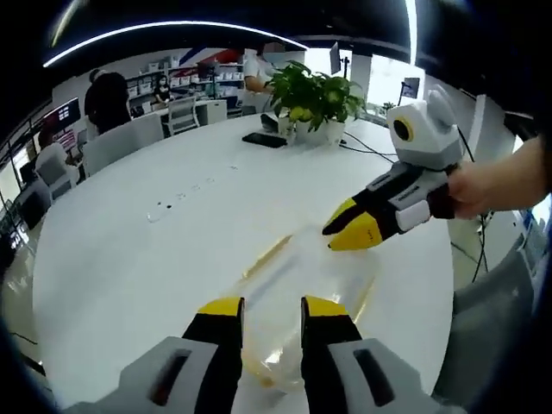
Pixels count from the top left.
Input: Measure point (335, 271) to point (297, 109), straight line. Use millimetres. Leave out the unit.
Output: 513
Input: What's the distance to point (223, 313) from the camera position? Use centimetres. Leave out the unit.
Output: 8.3
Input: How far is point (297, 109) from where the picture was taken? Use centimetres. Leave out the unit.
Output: 53.1
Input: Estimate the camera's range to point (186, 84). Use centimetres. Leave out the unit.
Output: 352.8
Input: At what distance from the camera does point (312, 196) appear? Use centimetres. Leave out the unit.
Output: 39.2
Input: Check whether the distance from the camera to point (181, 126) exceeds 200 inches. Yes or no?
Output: No.
